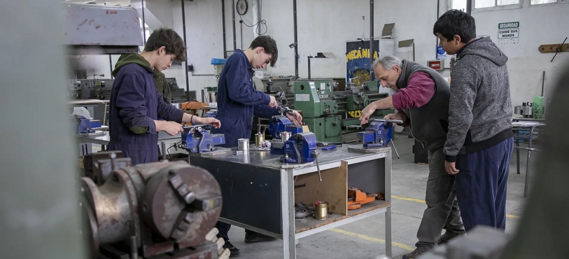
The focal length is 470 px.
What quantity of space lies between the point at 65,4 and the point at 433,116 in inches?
81.3

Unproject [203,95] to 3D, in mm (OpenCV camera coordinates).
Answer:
(-1638, -694, 9422)

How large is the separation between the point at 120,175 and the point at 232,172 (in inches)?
59.7

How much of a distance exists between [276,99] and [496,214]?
315 centimetres

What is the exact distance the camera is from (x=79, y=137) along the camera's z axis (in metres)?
3.47

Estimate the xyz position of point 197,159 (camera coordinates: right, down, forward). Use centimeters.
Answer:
(-45, 16, 243)

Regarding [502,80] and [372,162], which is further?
[372,162]

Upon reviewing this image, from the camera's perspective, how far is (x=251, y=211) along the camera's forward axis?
7.34 feet

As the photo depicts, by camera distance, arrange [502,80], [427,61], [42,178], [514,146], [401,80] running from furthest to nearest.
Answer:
[427,61] > [514,146] > [401,80] > [502,80] > [42,178]

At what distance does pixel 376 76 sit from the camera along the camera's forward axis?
100 inches

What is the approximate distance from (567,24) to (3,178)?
663 centimetres

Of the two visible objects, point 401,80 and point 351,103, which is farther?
point 351,103

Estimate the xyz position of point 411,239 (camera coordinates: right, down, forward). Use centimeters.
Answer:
(82, 71, 300)

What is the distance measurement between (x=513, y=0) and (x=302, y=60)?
3706 mm

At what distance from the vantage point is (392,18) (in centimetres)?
747

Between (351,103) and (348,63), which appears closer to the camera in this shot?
(351,103)

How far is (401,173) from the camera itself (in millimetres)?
4941

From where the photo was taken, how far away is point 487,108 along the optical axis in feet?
6.86

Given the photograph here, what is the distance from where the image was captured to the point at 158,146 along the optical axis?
3.76 metres

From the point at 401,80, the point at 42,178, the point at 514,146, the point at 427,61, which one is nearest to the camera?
the point at 42,178

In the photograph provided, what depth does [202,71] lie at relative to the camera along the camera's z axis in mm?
10508

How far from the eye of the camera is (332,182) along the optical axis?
2.30 m

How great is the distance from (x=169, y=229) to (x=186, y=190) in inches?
2.8
